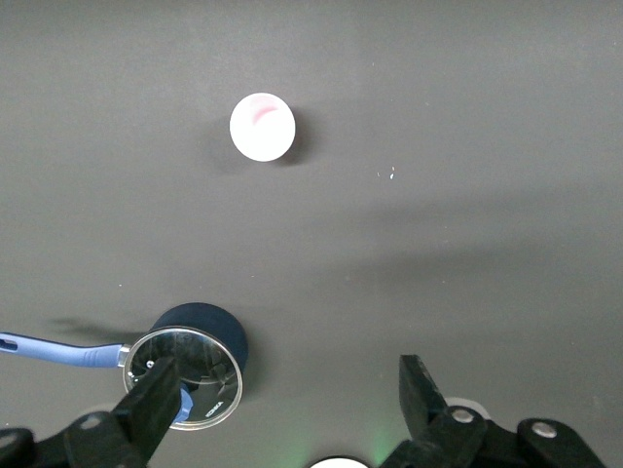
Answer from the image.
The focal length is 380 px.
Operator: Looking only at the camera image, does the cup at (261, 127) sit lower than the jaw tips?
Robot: No
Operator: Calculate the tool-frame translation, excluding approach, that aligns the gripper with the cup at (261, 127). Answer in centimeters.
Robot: Left by 5.9 cm, up by 17.7 cm
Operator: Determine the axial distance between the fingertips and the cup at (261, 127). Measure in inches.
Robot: 13.4 in
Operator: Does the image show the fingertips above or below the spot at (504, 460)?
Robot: Above
